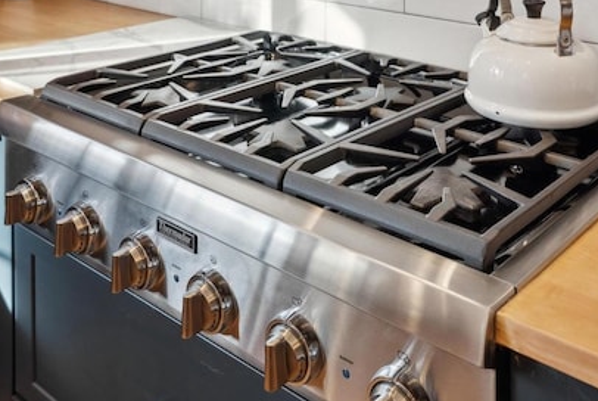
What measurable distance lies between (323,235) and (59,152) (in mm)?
517

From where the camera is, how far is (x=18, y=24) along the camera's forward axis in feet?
6.24

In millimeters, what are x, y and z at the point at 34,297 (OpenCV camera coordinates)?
(-442, 162, 1342)

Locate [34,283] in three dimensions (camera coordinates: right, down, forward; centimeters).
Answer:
(-44, 14, 134)

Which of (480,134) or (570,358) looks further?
(480,134)

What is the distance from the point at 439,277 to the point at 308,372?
0.20 metres

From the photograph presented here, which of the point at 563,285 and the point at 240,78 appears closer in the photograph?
the point at 563,285

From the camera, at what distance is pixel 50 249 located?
4.19 feet

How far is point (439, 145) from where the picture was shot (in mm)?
1029

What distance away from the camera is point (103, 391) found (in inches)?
47.6

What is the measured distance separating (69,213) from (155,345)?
232 millimetres

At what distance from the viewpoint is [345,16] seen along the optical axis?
1.63m

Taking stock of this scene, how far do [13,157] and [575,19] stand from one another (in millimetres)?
942

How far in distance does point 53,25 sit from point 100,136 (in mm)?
867

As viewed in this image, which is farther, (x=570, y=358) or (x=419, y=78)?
(x=419, y=78)

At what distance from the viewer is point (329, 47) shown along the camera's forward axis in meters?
1.59

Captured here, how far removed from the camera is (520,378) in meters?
0.72

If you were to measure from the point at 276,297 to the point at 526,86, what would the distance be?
433 millimetres

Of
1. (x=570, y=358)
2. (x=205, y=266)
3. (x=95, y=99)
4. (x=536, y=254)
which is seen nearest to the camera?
(x=570, y=358)

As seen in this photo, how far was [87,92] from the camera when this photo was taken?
4.29 feet

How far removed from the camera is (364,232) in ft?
2.72

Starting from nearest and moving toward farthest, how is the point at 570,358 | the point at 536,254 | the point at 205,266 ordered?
the point at 570,358 < the point at 536,254 < the point at 205,266

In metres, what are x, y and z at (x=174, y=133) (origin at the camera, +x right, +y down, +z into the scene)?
(-0.17, -0.09, 1.08)
